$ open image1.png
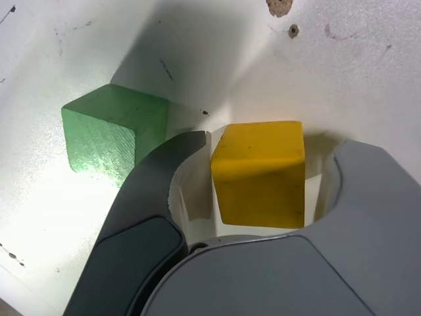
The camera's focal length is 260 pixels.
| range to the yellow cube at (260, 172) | 10.6 cm |
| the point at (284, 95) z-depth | 12.9 cm |
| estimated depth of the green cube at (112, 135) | 12.2 cm |
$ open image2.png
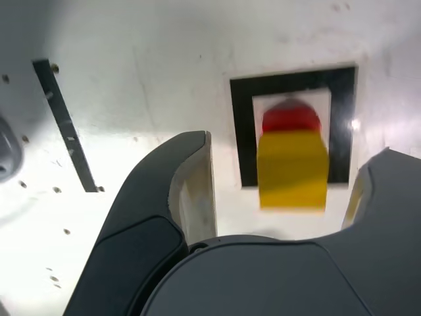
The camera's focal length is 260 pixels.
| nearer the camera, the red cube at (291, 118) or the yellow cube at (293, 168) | the yellow cube |
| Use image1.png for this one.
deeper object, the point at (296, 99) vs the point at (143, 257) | the point at (296, 99) |
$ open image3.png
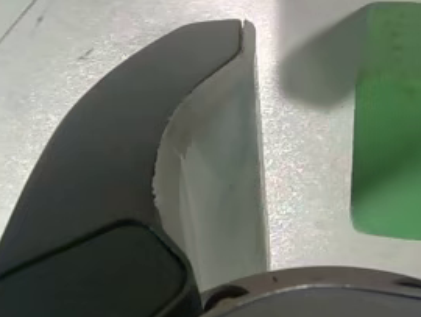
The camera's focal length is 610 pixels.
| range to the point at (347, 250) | 19.4 cm |
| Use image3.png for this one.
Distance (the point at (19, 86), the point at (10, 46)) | 1.4 cm |
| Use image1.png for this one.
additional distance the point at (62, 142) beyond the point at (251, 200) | 7.6 cm |
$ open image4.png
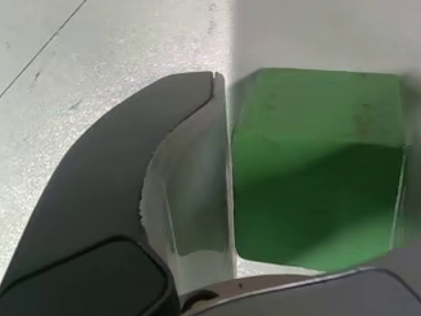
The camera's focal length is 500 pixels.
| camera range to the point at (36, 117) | 18.3 cm |
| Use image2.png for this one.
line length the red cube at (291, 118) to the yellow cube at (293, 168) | 4.7 cm |
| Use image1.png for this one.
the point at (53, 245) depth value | 27.6 cm |
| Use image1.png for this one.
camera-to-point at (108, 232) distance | 7.2 cm |
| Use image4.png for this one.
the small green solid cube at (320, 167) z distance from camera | 10.8 cm |
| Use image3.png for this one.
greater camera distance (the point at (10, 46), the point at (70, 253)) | the point at (10, 46) |
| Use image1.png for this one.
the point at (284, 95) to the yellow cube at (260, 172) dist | 4.7 cm |
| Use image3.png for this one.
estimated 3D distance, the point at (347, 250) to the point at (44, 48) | 11.2 cm |
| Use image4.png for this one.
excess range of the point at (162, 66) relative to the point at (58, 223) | 7.7 cm |
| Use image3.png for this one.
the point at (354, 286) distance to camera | 6.3 cm |
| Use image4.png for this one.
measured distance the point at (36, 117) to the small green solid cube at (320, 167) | 11.6 cm |
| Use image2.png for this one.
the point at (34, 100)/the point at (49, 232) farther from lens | the point at (49, 232) |
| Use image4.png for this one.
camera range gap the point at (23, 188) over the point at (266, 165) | 9.3 cm |
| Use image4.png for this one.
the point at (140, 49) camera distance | 15.6 cm |
